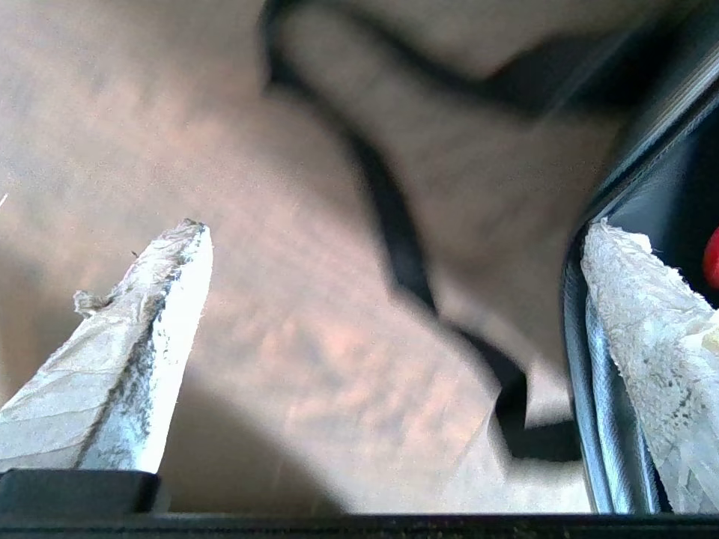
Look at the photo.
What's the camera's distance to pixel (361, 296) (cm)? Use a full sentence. In camera coordinates, pixel (361, 296) has a depth of 32.3 centimeters.
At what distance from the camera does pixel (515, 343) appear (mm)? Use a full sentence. Pixel (515, 343) has a depth from the camera of 307 millimeters.
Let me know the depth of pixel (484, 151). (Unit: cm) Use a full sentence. Measured from the camera, pixel (484, 151) is 25.5 centimeters away.
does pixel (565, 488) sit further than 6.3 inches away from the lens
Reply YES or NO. YES
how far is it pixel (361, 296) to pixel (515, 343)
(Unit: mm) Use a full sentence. The straight-line distance between pixel (361, 296) and pixel (515, 343) is 103 millimeters.
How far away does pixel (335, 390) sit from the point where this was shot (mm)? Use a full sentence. In camera coordinates, pixel (335, 390) has a depth of 372 millimeters.
